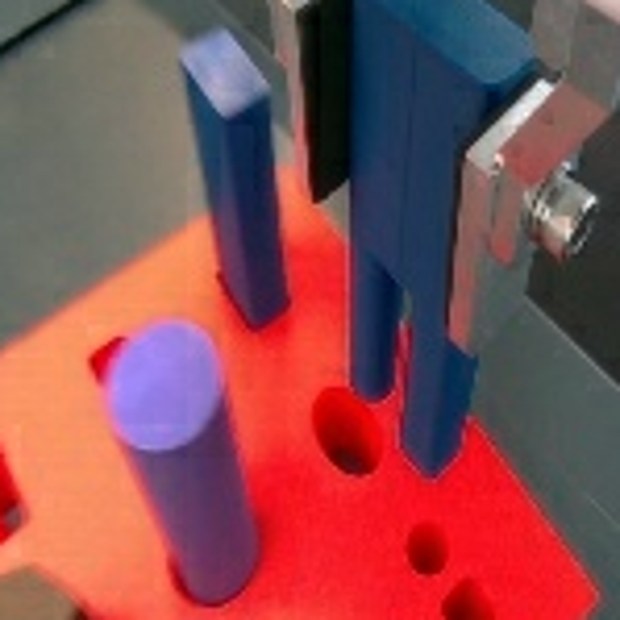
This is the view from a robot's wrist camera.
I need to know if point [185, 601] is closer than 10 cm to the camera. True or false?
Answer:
False
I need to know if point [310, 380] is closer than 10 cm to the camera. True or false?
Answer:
False
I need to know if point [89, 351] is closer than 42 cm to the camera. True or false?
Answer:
True
